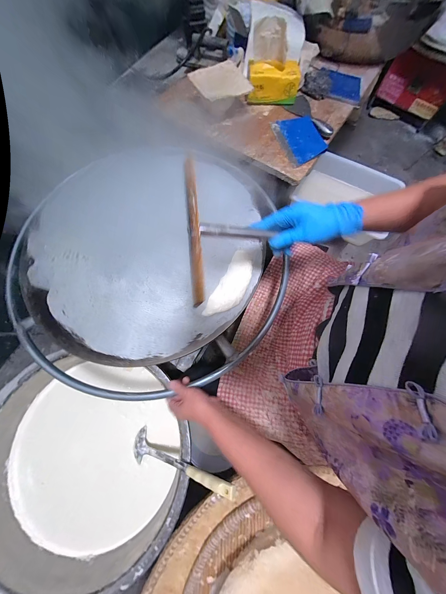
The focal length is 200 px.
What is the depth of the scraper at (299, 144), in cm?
63.1
